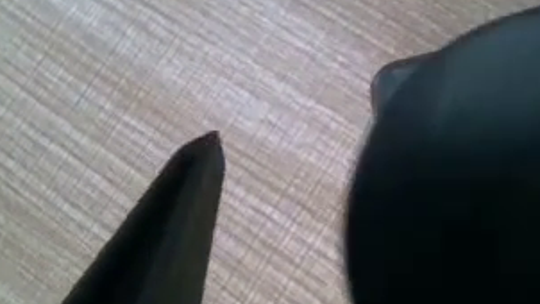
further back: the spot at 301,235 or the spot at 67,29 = spot at 67,29
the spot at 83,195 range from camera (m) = 0.204
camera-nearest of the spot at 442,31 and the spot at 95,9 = spot at 442,31
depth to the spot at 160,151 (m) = 0.198
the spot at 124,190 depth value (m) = 0.199
